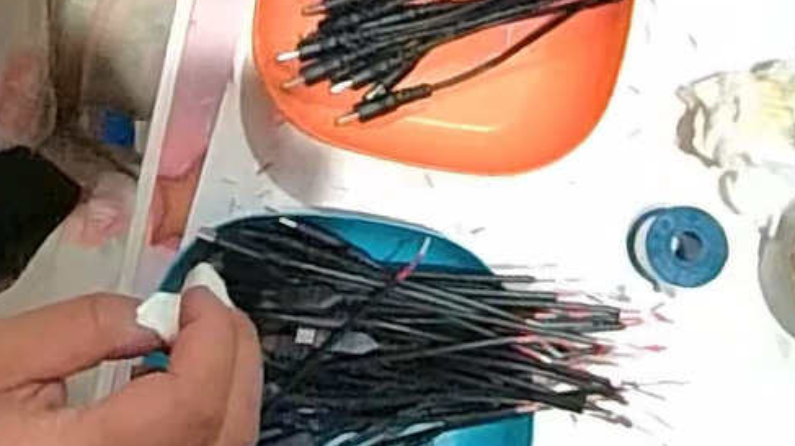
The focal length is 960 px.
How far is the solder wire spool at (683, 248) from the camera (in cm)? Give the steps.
Edges: (626, 248), (729, 248)
True size ≈ 4.0 cm
Apparent size = 729 − 626 = 103 px
Distance = focal length × true size ÷ apparent size = 960 × 4.0 ÷ 103 = 37.3 cm
